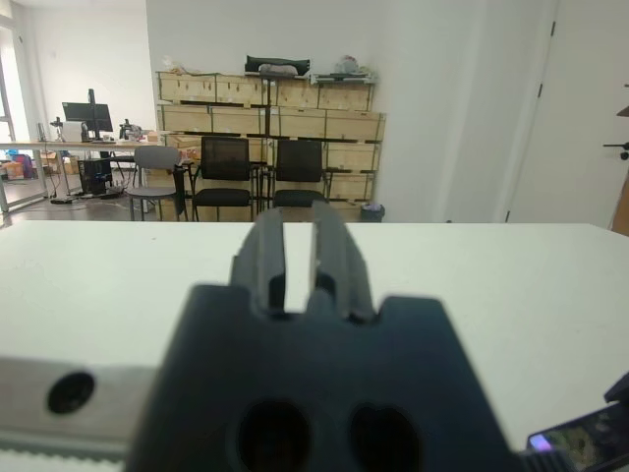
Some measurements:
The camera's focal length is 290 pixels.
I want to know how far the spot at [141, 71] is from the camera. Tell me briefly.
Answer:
Somewhere near 3.86 m.
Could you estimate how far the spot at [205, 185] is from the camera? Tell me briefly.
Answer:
2.75 m or so.
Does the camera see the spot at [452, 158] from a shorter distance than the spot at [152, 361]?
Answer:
No
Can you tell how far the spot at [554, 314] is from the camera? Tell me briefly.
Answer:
Approximately 0.36 m.
